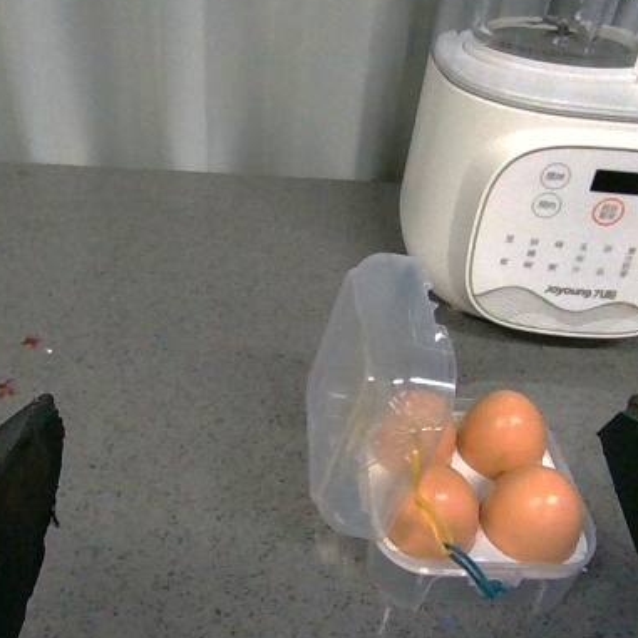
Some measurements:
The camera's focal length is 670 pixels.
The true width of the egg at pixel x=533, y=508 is 1.7 in.
